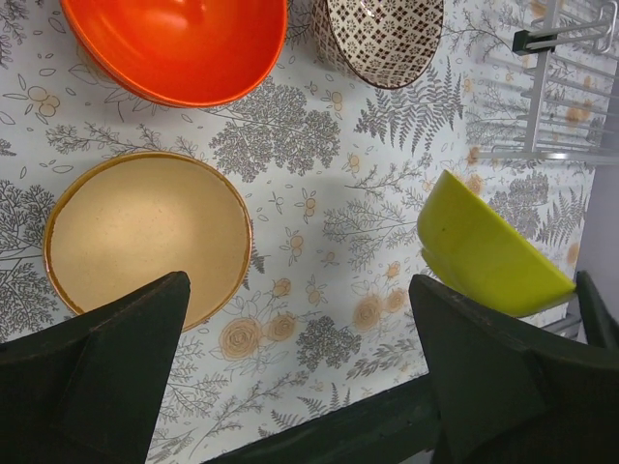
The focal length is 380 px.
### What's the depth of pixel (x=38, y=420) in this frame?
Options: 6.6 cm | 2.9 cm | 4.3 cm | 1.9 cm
6.6 cm

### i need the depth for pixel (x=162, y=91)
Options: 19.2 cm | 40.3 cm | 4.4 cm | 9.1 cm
19.2 cm

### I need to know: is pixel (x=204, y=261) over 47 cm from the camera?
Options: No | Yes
No

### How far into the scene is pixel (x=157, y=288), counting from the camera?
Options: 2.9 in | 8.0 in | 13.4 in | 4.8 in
4.8 in

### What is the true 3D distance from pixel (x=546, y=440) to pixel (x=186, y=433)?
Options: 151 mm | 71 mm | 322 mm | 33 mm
322 mm

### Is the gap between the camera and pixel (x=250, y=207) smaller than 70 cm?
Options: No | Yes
Yes

